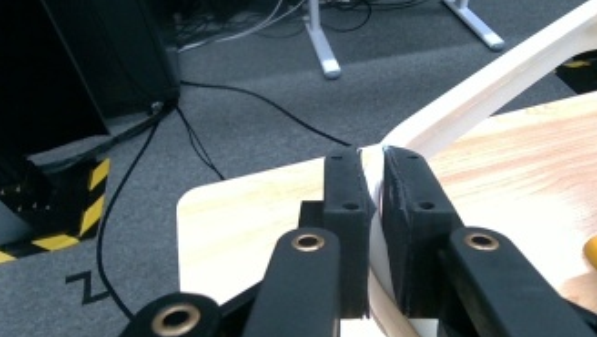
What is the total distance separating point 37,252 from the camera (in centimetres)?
117.3

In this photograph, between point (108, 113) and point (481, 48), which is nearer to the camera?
point (108, 113)

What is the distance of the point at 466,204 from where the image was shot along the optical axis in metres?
0.411

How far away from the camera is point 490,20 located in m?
1.821

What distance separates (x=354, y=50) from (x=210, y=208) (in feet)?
4.758

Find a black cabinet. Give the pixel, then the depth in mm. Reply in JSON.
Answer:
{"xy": [82, 40], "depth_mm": 1220}

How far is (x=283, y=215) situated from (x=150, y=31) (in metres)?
1.086

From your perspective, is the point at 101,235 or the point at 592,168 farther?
the point at 101,235

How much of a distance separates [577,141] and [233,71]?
56.05 inches

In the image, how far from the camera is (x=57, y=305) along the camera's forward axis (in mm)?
1059

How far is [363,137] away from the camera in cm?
135.9

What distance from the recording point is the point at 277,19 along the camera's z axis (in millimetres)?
1908

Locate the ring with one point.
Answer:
(528, 57)

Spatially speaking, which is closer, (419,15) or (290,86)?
(290,86)

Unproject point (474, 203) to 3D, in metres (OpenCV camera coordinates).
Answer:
(0.190, 0.037, 0.411)

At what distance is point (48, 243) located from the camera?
1169 mm

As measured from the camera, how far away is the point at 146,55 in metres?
1.338

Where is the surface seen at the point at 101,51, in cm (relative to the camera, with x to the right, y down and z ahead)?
(-60.9, -36.3, 127.0)

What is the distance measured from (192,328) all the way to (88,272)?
1.213 meters
